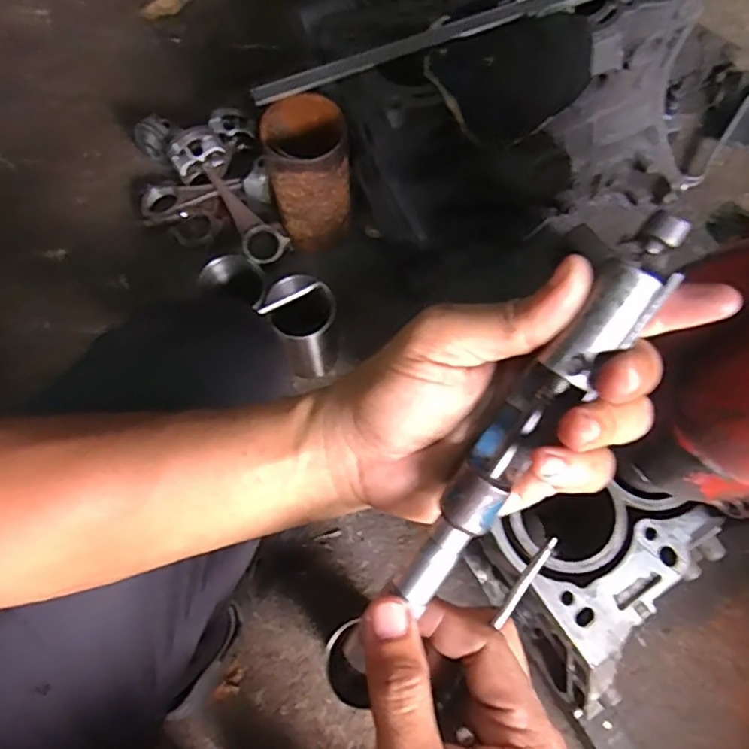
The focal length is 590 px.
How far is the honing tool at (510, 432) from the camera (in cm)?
22.0
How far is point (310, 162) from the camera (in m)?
0.71
